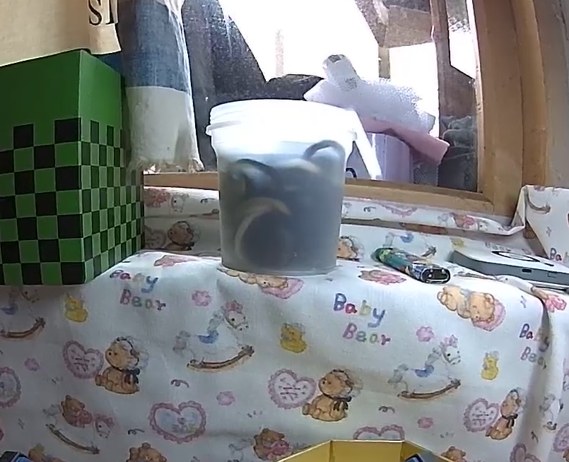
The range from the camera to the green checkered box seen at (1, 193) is 210 millimetres.
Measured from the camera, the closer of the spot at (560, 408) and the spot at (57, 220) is the spot at (57, 220).
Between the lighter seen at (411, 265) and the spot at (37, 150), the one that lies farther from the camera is the lighter seen at (411, 265).
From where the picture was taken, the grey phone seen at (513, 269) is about 293 millimetres away.
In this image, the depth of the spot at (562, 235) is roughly 327 millimetres.
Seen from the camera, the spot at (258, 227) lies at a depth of 264 millimetres.
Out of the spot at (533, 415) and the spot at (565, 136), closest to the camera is the spot at (533, 415).
